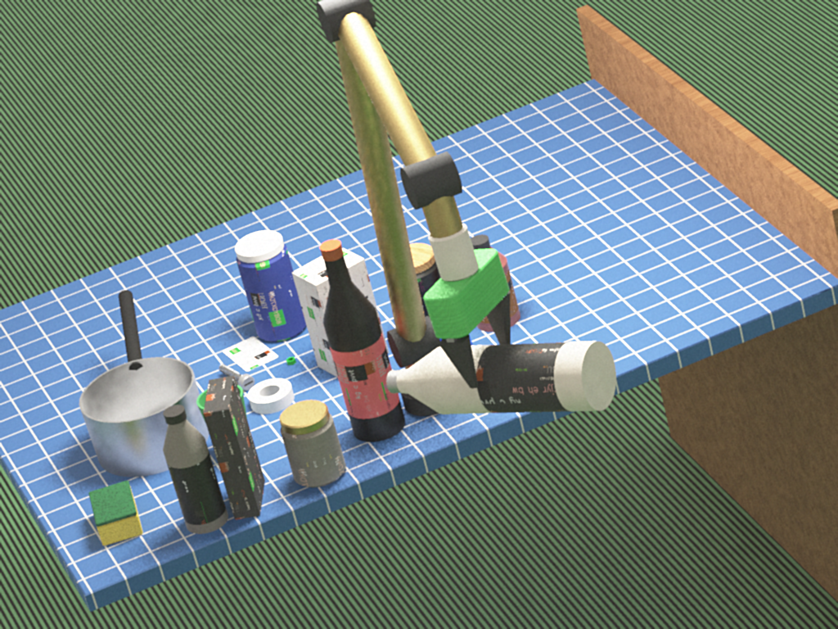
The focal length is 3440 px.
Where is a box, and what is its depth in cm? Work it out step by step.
Location: (234, 447)
Edges: (214, 379), (254, 516)
Span in pixels = sqrt((254 - 214)**2 + (516 - 379)**2) = 143 px
True span ~ 19.8 cm
Distance from the camera = focal length * true span / span in pixels = 3440 * 19.8 / 143 = 476.3 cm
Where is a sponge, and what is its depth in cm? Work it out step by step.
Location: (115, 513)
Edges: (95, 519), (136, 507)
Span in pixels = sqrt((136 - 95)**2 + (519 - 507)**2) = 43 px
True span ~ 5.9 cm
Distance from the camera = focal length * true span / span in pixels = 3440 * 5.9 / 43 = 472.0 cm
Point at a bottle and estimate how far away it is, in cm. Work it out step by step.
Location: (515, 379)
Edges: (500, 345), (502, 412)
Span in pixels = sqrt((502 - 500)**2 + (412 - 345)**2) = 67 px
True span ~ 8.6 cm
Distance from the camera = focal length * true span / span in pixels = 3440 * 8.6 / 67 = 441.6 cm
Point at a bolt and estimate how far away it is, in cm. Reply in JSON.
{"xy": [241, 379], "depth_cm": 502.2}
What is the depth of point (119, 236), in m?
7.142
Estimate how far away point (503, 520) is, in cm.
590.3
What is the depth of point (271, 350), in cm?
511.6
